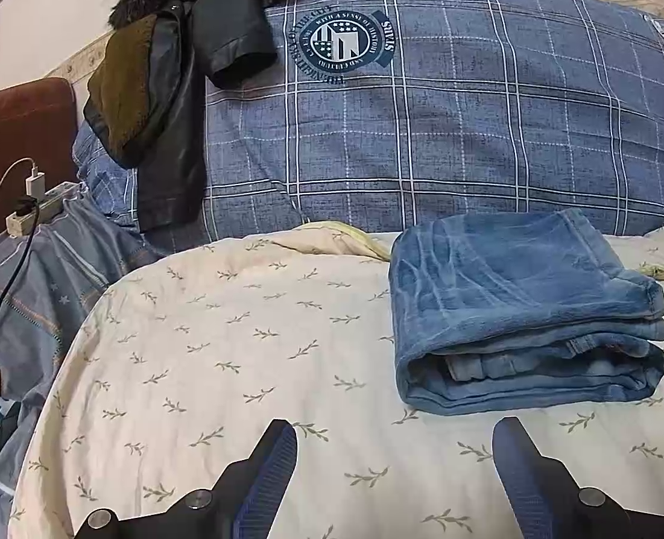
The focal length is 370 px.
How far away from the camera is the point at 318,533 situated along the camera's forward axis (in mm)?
192

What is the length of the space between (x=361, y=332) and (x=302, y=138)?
35.1cm

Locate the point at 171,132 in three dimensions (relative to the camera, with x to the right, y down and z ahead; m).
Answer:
(-0.289, -0.246, 0.587)

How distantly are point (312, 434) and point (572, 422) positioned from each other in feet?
0.684

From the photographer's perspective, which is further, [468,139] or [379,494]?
[468,139]

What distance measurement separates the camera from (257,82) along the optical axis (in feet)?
1.902

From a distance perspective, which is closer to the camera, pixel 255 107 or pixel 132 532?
pixel 132 532

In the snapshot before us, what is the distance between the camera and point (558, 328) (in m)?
0.241

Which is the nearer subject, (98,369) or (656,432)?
(656,432)

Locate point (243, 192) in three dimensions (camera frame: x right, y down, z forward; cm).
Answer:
(-14.6, -12.8, 59.5)

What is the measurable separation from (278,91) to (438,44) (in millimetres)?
275

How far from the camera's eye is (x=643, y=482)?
0.163 metres

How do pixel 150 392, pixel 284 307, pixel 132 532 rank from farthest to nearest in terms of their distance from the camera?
pixel 284 307 > pixel 150 392 > pixel 132 532

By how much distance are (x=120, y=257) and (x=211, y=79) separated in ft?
1.126

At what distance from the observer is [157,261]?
1.964 ft

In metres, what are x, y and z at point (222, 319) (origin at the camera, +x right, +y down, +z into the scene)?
(-0.134, 0.058, 0.438)

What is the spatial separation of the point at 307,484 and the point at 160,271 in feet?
1.439

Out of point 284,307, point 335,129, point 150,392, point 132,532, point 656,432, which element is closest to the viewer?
point 132,532

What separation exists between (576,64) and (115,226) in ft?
2.851

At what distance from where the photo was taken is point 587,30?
459 mm

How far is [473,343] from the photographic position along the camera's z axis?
25.7 centimetres

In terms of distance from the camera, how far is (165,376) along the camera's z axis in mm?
346

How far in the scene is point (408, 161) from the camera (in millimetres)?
546
